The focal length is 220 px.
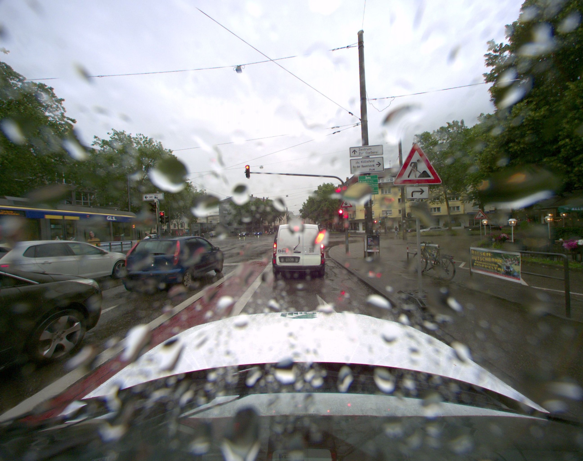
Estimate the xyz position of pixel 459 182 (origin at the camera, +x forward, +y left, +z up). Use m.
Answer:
(30.97, -23.27, 6.49)

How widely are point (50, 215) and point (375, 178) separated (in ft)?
53.3

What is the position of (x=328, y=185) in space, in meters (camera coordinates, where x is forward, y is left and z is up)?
(12.15, -1.81, 2.42)

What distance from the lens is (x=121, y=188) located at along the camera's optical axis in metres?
38.2

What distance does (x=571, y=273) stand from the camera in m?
8.99

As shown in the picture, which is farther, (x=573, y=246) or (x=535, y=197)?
(x=535, y=197)

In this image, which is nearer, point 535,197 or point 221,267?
point 221,267

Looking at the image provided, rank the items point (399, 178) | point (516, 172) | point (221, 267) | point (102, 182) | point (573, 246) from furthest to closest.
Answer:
point (102, 182) > point (516, 172) > point (573, 246) > point (221, 267) > point (399, 178)

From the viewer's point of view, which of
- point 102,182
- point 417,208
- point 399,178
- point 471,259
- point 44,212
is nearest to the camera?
point 399,178

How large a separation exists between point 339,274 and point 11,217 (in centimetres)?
1375

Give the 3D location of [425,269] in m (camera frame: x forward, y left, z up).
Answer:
(7.00, -4.17, -1.28)

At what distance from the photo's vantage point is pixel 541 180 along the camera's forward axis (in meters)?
13.9

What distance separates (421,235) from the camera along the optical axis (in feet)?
107

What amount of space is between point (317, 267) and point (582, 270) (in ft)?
36.1

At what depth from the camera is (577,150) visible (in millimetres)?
11328

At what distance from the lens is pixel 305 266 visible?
6886mm

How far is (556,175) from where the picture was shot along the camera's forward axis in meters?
12.3

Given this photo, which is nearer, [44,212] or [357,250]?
[44,212]

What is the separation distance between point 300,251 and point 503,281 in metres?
6.38

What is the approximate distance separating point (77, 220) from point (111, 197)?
28.1 metres

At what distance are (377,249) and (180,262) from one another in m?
9.34

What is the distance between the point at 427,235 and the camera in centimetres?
3241

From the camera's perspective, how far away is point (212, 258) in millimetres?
7565
